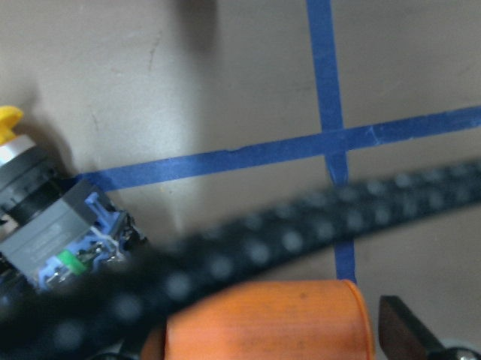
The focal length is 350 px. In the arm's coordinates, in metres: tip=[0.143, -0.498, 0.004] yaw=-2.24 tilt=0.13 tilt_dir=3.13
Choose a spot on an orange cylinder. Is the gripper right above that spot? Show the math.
Orange cylinder: pixel (311, 320)
Spot straight below the gripper: (269, 306)
Offset right in the image ≈ 0.013 m
Offset up in the image ≈ 0.008 m (as if seen from straight overhead; perspective puts the point's pixel below the landing spot)
Image right, in the arm's axes = (cos(yaw), sin(yaw)) = (cos(-2.24), sin(-2.24)) = (-0.620, -0.784)
Image up, in the arm's axes = (-sin(yaw), cos(yaw)) = (0.784, -0.620)
Move = offset right × image right + offset up × image up = 0.013 × (-0.620, -0.784) + 0.008 × (0.784, -0.620) = (-0.002, -0.015) m
Goal = tip + move = (0.143, -0.498) + (-0.002, -0.015) = (0.141, -0.513) m
Distance to move = √((-0.002)² + (-0.015)²) = 0.015 m
Lined up (within 0.02 m)? 0.015 < 0.02, so yes
